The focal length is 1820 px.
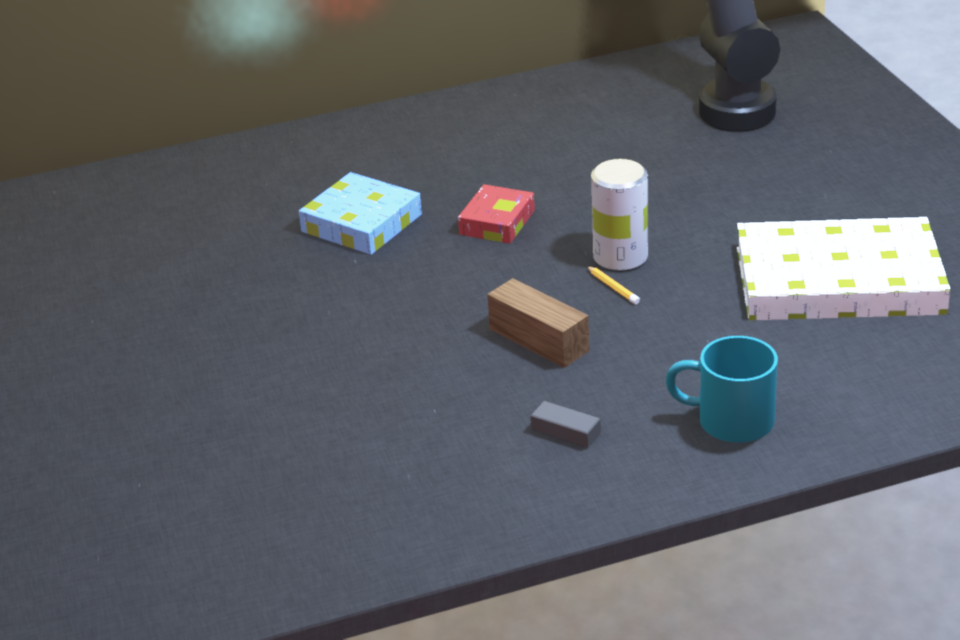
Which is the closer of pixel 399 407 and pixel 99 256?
pixel 399 407

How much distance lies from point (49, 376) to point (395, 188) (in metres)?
0.51

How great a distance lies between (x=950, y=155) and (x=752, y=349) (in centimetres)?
59.7

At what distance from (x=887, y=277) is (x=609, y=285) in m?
0.32

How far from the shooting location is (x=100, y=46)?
239.6 cm

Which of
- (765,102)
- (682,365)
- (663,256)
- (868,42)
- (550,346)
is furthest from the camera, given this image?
(868,42)

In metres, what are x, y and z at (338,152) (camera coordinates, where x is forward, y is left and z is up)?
(2.465, 0.192, 0.227)

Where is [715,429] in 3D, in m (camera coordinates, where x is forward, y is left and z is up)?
(1.911, -0.248, -0.115)

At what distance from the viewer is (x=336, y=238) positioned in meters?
2.27

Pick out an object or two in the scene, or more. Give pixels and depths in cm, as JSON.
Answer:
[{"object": "can", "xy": [619, 215], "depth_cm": 213.7}, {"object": "block", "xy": [538, 322], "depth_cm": 203.0}]

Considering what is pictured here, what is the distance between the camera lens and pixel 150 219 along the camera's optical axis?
2.35 metres

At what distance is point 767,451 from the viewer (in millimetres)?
1893

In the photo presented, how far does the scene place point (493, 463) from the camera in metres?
1.90

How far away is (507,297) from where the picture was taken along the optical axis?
2.07 meters

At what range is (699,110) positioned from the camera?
248.1 cm

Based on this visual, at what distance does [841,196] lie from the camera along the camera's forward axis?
7.538 ft

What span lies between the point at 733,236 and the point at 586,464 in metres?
0.47

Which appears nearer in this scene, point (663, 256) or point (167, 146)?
point (663, 256)
